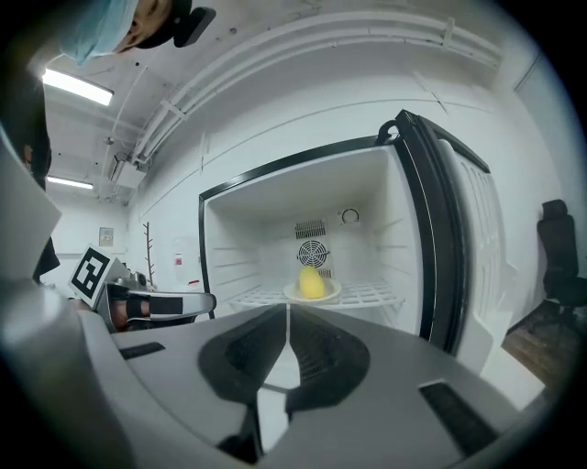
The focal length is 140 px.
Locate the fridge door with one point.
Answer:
(445,229)

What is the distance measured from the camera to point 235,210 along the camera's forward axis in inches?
13.36

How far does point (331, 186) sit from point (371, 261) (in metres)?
0.23

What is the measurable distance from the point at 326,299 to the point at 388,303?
0.341 feet

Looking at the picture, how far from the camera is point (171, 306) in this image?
0.366ft

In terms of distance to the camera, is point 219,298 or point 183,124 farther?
point 183,124

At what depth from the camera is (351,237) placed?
367 millimetres

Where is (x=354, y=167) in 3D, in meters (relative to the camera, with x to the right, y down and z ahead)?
(0.109, -0.115, 0.208)

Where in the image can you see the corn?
(312, 282)

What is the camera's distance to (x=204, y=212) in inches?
11.08

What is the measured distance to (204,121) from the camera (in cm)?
140.1

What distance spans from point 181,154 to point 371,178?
8.008ft

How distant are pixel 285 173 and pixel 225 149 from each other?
4.665 ft

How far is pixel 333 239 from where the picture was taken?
384 mm

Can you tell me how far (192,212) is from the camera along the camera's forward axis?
1.32 metres

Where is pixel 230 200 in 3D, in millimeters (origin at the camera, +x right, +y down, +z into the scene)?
(-130, -78, 288)

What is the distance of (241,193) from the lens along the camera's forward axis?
26.9 cm

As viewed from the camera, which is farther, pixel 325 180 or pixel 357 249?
pixel 357 249

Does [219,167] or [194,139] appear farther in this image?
[194,139]
